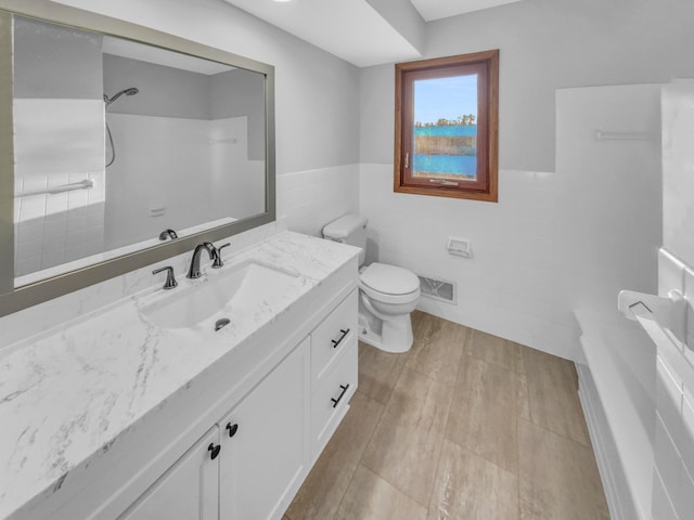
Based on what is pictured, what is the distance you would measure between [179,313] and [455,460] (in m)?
1.34

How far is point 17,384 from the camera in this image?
724 mm

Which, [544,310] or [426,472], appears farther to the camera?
[544,310]

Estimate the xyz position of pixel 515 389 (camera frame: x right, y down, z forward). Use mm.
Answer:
(986, 758, 1858)

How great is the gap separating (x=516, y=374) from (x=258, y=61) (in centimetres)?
231

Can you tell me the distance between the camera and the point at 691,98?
64cm

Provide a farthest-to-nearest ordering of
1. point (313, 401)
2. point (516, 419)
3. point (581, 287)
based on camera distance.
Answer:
point (581, 287), point (516, 419), point (313, 401)

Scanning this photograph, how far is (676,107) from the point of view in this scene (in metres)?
0.73

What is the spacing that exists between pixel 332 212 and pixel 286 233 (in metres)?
0.61

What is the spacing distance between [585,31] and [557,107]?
389 millimetres

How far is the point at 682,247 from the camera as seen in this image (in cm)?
59

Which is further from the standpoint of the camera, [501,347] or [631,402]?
[501,347]

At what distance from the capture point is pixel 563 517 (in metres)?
1.20

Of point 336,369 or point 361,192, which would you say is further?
point 361,192

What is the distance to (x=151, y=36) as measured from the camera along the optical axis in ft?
3.72

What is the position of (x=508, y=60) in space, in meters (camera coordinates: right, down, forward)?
(1.01, -1.26, 1.99)

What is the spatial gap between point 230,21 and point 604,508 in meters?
2.55

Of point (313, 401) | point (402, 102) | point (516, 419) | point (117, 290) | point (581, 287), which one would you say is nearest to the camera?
point (117, 290)

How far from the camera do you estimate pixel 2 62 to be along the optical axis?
821 millimetres

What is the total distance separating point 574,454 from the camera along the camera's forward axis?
57.1 inches

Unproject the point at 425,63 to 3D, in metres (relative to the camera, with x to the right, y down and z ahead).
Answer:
(0.56, -1.41, 2.28)

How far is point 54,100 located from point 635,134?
250 cm

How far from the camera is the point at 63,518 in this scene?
53 cm
